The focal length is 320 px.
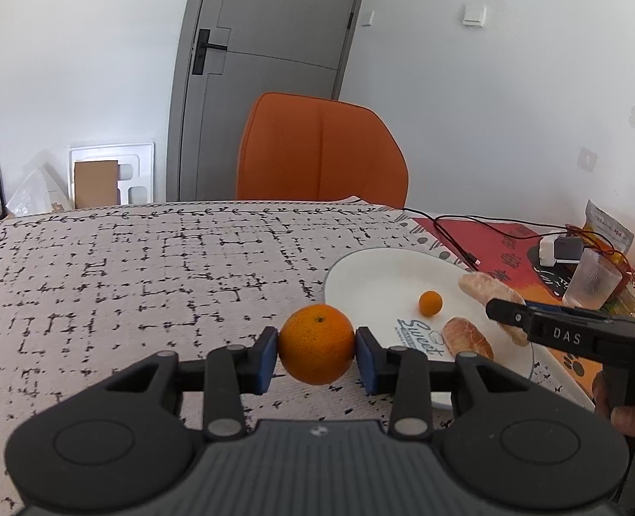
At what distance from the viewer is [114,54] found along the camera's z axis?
1025mm

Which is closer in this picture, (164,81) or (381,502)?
(381,502)

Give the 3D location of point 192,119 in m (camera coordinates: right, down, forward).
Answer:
(-0.613, -0.678, 1.377)

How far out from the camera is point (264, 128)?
64.1 centimetres

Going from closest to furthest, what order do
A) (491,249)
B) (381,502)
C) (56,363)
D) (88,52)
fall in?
(381,502) → (56,363) → (491,249) → (88,52)

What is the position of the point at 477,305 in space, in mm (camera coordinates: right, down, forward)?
(173, 51, 310)

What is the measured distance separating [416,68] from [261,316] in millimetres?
1243

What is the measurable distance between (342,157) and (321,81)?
3.324 feet

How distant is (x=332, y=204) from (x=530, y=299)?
357mm

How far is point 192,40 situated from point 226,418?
1619 millimetres

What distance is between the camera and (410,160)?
120.5 cm

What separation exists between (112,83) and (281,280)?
1483mm

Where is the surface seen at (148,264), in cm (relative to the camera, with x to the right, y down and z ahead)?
(-17.0, 0.7, 28.9)

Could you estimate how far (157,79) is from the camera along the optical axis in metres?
1.195

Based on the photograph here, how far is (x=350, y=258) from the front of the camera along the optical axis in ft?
1.023

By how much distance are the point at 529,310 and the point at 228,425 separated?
210 millimetres

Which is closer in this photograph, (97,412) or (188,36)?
(97,412)

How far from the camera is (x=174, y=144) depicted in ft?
4.597

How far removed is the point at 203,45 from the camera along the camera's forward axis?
1.189m

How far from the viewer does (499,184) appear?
853 mm

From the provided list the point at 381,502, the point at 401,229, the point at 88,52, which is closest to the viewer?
the point at 381,502

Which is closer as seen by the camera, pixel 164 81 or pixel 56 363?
pixel 56 363

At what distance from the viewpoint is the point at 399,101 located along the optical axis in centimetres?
121.2
